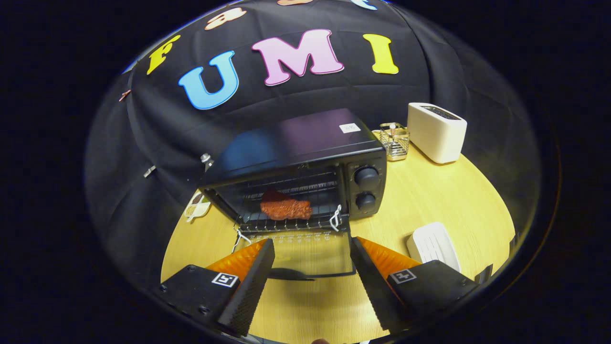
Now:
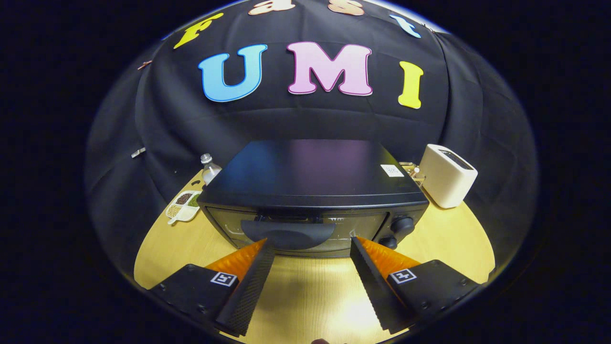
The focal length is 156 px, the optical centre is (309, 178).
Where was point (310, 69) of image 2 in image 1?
[279, 60]
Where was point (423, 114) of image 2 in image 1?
[403, 78]
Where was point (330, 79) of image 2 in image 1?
[300, 64]
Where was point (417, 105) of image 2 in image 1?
[394, 70]
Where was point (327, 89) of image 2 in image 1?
[300, 74]
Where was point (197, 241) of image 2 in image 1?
[211, 230]
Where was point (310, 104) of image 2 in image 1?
[289, 91]
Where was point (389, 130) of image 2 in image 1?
[375, 99]
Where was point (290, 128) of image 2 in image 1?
[277, 116]
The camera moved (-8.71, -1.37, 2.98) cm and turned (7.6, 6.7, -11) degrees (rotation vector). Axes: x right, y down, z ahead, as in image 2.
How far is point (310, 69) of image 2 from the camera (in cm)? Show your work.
Same point in image 1: (279, 60)
Lens distortion: too large to triangulate
Estimated depth ≈ 50.1 cm
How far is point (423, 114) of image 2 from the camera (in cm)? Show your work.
Same point in image 1: (403, 78)
Lens distortion: too large to triangulate
Estimated depth ≈ 63.2 cm
